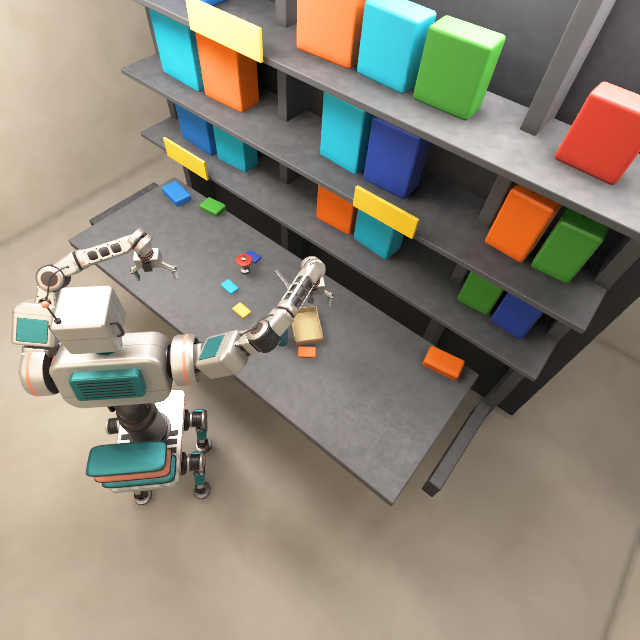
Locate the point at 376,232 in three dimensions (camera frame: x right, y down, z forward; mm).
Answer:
(273, -423, 2115)

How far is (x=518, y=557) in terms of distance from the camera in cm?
238.5

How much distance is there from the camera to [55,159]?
3.42m

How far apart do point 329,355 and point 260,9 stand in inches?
62.74

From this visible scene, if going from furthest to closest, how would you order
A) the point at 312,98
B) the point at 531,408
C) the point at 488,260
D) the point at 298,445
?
the point at 531,408 → the point at 298,445 → the point at 312,98 → the point at 488,260

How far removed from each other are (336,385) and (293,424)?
0.28m

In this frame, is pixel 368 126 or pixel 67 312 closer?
pixel 67 312

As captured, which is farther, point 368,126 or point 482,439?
point 482,439

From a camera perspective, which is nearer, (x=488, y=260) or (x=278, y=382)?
(x=488, y=260)

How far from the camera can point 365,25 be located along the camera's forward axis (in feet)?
4.95

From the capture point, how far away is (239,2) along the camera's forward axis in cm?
195.9

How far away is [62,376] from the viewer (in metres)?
1.59

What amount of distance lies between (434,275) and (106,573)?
225.2 cm

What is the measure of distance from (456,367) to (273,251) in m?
1.20

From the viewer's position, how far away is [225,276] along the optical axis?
2.41 meters

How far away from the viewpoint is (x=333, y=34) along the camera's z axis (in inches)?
63.00

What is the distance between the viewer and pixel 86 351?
4.908ft

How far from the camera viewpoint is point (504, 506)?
2.53 m

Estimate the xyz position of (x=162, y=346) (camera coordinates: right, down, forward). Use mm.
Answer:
(-604, 102, 1677)

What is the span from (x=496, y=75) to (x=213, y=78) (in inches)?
52.13

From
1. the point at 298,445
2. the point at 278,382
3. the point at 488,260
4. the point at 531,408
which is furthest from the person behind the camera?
the point at 531,408

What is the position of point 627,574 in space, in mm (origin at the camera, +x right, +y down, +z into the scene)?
(1662, 1375, 2362)

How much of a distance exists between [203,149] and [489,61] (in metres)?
1.76
